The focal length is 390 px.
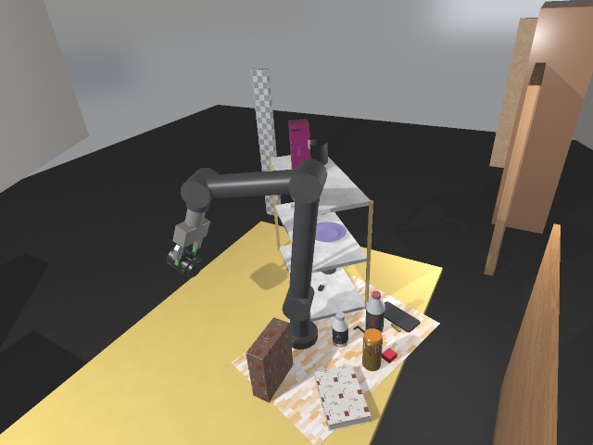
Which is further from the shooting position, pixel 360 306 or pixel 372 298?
pixel 360 306

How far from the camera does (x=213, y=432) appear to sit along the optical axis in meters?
1.118

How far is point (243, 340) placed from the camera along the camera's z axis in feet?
4.619

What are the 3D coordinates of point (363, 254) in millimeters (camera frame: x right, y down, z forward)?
(241, 115, 1406)

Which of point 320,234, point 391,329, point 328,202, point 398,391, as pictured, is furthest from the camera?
point 398,391

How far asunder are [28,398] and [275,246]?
4.763ft

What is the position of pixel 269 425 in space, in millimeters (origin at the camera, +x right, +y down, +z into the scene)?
(-79, 585, 1125)

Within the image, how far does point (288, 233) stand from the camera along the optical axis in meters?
1.558

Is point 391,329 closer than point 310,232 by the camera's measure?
No

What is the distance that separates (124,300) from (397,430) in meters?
1.817

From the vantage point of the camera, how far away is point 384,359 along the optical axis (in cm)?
129.5

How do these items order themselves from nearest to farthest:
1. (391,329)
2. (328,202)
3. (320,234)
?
1. (328,202)
2. (391,329)
3. (320,234)

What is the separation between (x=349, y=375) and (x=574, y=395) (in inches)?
50.86

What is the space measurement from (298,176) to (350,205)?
296mm

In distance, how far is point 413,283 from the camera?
162.4 cm

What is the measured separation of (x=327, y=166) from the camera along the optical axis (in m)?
1.540

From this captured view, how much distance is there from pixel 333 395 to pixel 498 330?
1414 millimetres

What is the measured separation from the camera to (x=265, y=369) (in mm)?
1118

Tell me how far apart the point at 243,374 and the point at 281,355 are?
0.178 metres

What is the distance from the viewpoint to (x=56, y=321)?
7.935 feet

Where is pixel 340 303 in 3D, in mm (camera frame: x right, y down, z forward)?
(171, 315, 1521)

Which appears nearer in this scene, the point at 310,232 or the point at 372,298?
the point at 310,232

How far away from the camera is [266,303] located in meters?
1.569
